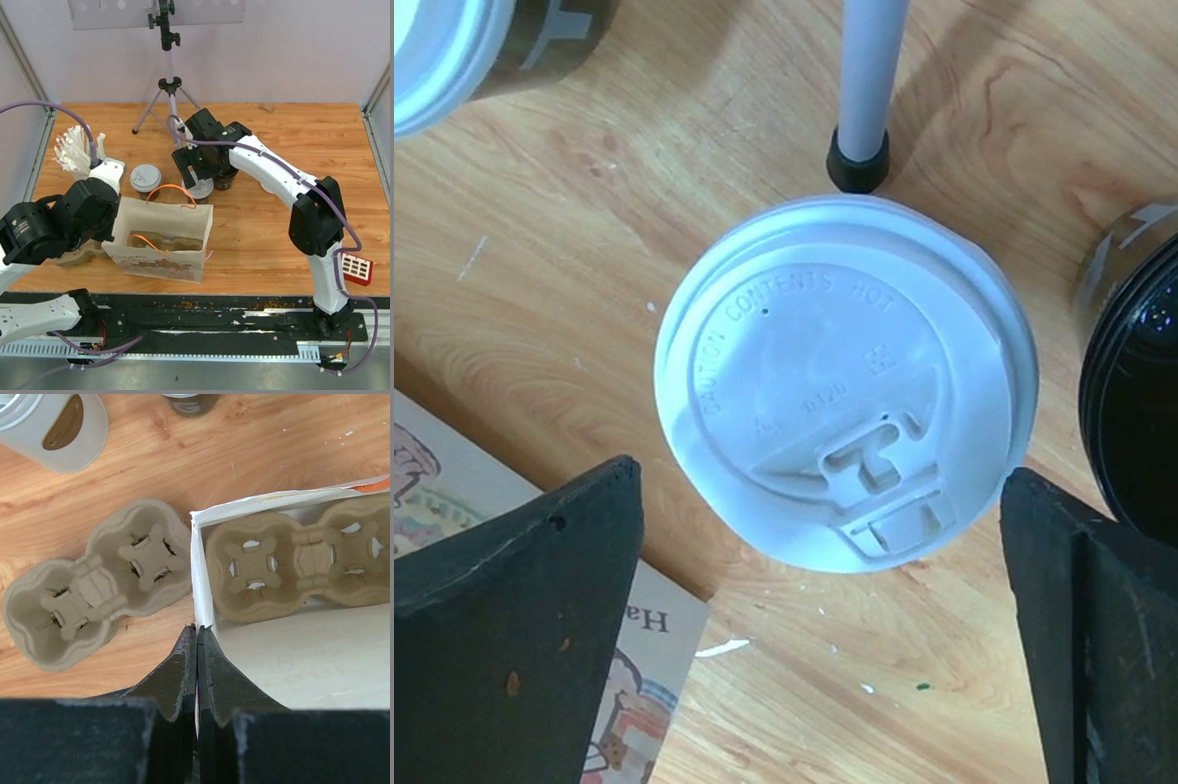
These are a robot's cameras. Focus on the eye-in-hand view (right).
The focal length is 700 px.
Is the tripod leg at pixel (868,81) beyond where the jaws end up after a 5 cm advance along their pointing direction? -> yes
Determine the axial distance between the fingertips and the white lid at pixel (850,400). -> 16 mm
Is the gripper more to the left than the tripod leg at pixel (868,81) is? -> yes
